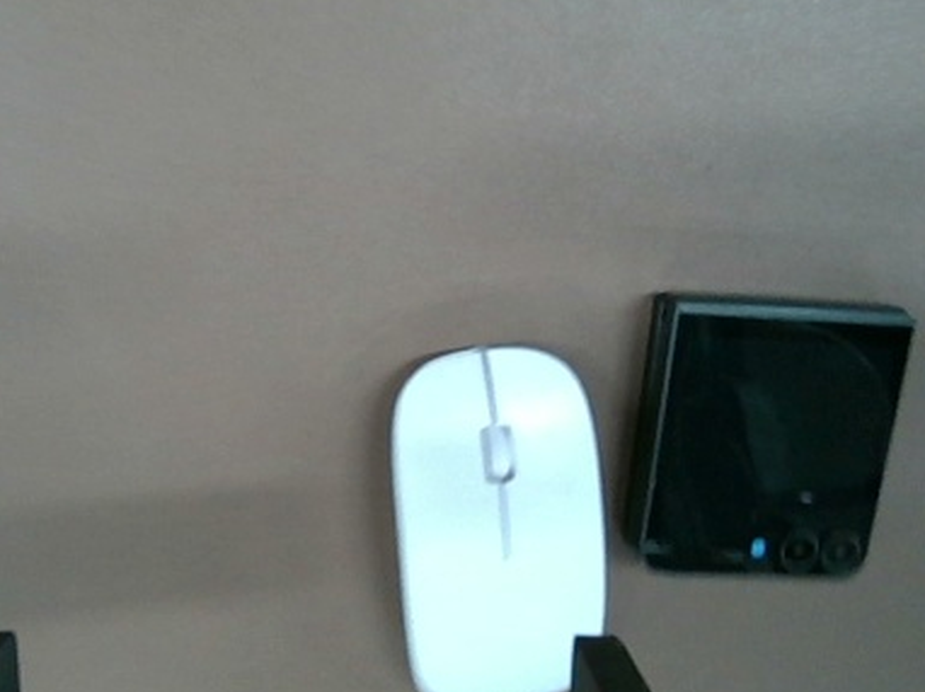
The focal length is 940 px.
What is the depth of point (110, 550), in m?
0.276
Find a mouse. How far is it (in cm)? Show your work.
Position in the image: (495, 448)
Edges: (399, 534), (604, 519)
Size in the image = √((604 − 399)² + (534 − 519)²) = 206 px
Real size ≈ 6.0 cm
Distance = focal length × real size ÷ size in the image = 940 × 6.0 ÷ 206 = 27.4 cm
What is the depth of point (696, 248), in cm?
27.3
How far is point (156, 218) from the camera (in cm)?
25.8
